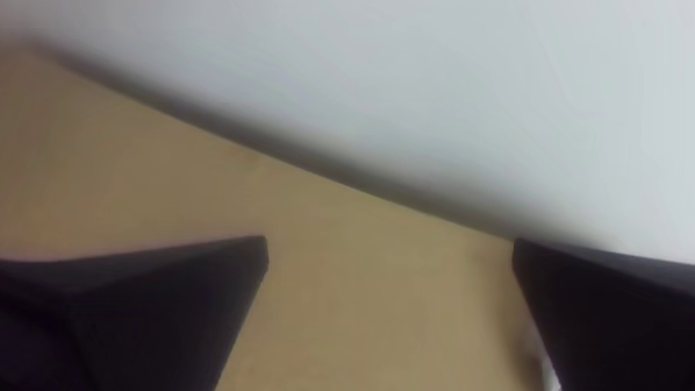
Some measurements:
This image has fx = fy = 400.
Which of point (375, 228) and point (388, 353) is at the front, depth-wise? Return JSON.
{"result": "point (388, 353)"}
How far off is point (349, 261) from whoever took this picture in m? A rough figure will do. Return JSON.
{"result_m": 0.40}
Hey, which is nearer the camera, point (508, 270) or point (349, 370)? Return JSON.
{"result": "point (349, 370)"}
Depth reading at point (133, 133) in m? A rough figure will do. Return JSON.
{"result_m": 0.48}
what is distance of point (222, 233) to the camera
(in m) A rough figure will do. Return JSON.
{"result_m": 0.40}
